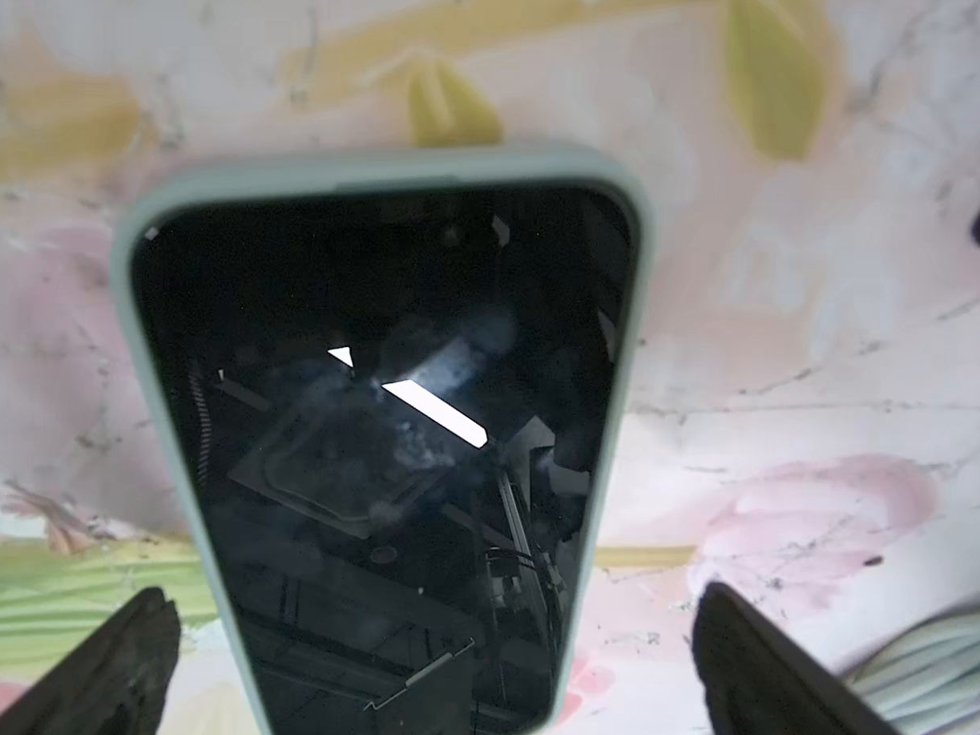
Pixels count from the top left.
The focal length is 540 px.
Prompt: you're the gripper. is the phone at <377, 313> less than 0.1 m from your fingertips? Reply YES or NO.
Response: YES

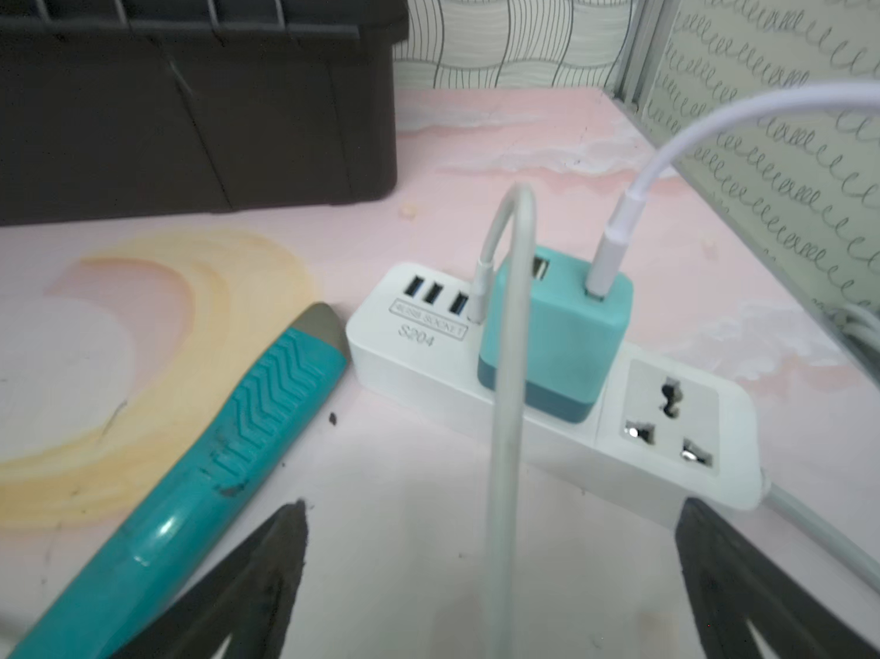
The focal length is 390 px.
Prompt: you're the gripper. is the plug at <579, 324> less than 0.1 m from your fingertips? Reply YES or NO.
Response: YES

